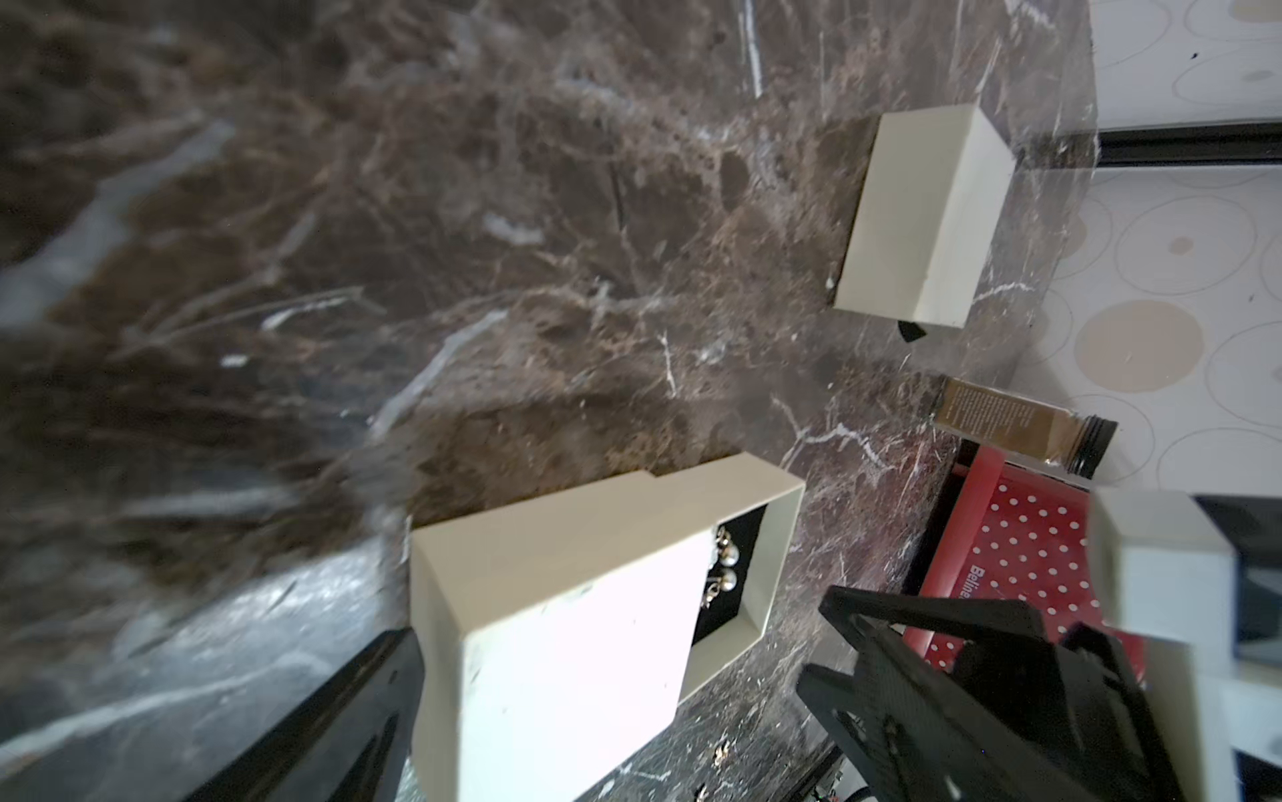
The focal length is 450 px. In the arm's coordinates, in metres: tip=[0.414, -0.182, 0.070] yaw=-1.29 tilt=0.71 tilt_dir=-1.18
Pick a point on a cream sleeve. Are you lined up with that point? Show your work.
Cream sleeve: pixel (555, 659)
Going straight down, the gripper lands at: (587, 603)
Error right in the image ≈ -0.009 m
Error up in the image ≈ -0.010 m
Image right, in the arm's axes = (cos(yaw), sin(yaw)) = (cos(-1.29), sin(-1.29)) = (0.277, -0.961)
Image up, in the arm's axes = (-sin(yaw), cos(yaw)) = (0.961, 0.277)
Move = error right * image right + error up * image up = -0.009 * (0.277, -0.961) + (-0.010) * (0.961, 0.277) = (-0.012, 0.006) m
Goal = tip + move = (0.414, -0.182) + (-0.012, 0.006) = (0.402, -0.176) m
Distance to move = sqrt((-0.012)^2 + 0.006^2) = 0.013 m
Lined up (within 0.02 m)? 0.013 < 0.02, so yes
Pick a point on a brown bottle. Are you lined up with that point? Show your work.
Brown bottle: pixel (1019, 427)
Going straight down, the gripper lands at: (587, 603)
Error right in the image ≈ 0.377 m
Error up in the image ≈ -0.066 m (measured in the arm's xy plane; from this camera angle, the point appears above the landing spot)
Image right, in the arm's axes = (cos(yaw), sin(yaw)) = (cos(-1.29), sin(-1.29)) = (0.277, -0.961)
Image up, in the arm's axes = (-sin(yaw), cos(yaw)) = (0.961, 0.277)
Move = error right * image right + error up * image up = 0.377 * (0.277, -0.961) + (-0.066) * (0.961, 0.277) = (0.041, -0.381) m
Goal = tip + move = (0.414, -0.182) + (0.041, -0.381) = (0.455, -0.563) m
Distance to move = sqrt(0.041^2 + (-0.381)^2) = 0.383 m
Lined up (within 0.02 m)? 0.383 >= 0.02, so no
